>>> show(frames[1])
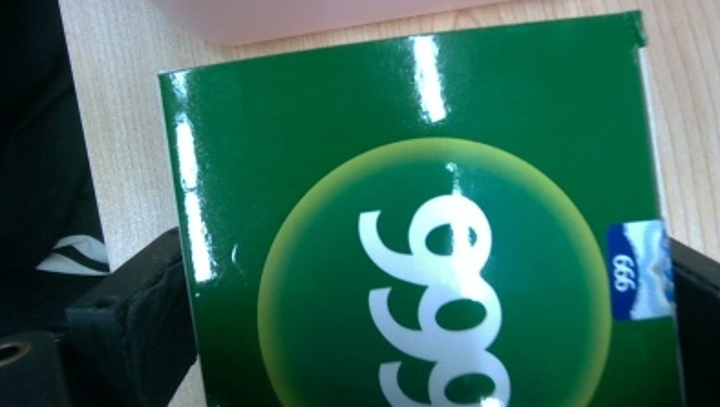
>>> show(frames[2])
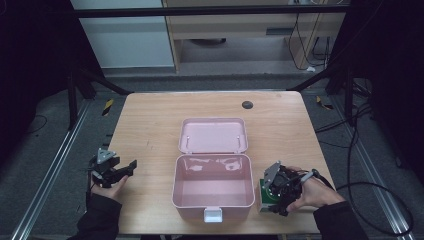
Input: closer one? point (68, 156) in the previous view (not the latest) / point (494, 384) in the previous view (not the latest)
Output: point (494, 384) in the previous view (not the latest)
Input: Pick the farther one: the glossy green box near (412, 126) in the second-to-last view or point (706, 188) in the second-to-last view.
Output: point (706, 188) in the second-to-last view
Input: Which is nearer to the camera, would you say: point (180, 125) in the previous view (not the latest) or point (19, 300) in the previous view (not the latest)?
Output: point (180, 125) in the previous view (not the latest)
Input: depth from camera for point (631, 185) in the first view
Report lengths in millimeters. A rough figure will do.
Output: ~61 millimeters
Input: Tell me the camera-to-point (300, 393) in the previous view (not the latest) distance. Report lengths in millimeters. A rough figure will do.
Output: ~60 millimeters
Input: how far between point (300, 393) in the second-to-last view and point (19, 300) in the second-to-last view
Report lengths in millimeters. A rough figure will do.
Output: ~301 millimeters
